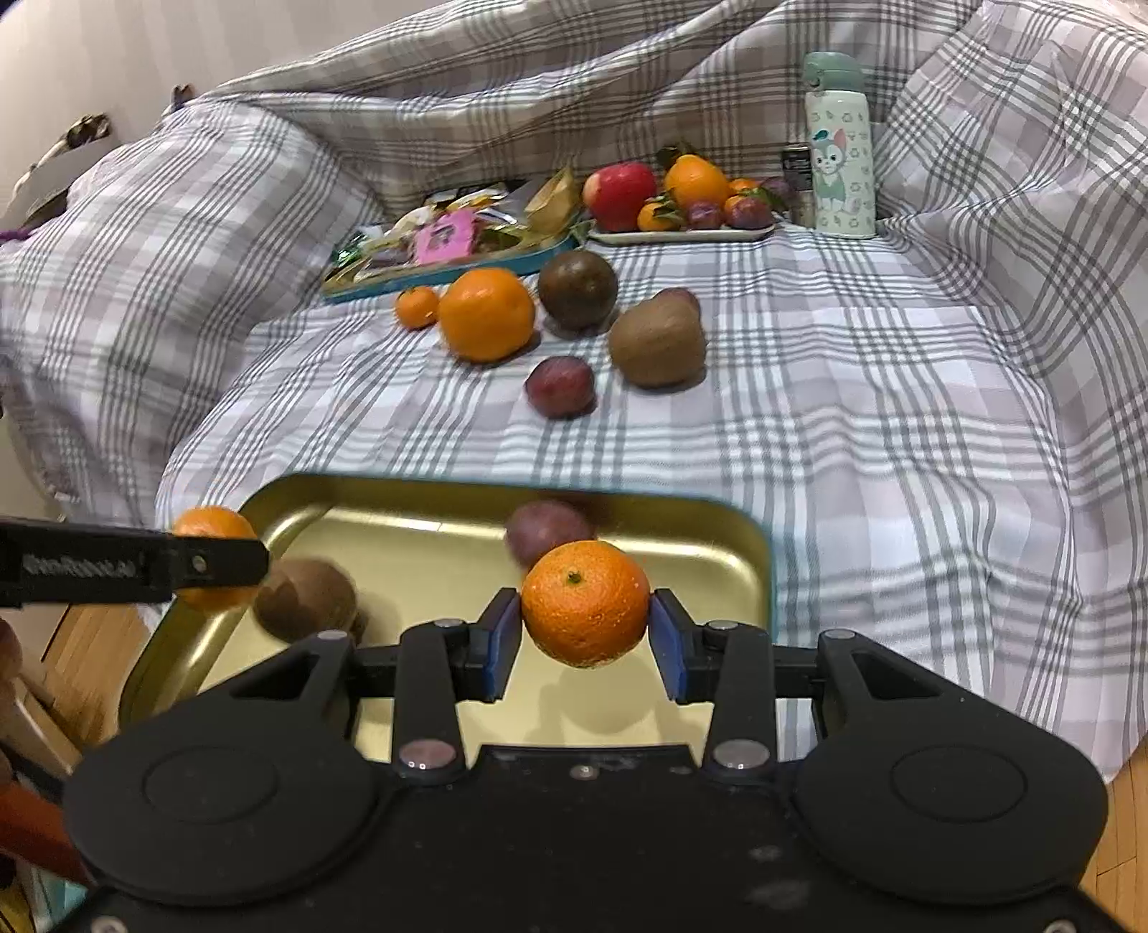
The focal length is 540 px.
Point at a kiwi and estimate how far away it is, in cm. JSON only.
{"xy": [655, 341], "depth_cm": 30.0}
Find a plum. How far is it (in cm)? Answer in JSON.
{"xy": [539, 526], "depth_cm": 25.2}
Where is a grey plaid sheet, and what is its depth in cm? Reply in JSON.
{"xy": [926, 402], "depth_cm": 26.3}
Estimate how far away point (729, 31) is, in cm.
40.3
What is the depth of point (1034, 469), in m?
0.219
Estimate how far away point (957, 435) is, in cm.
24.5
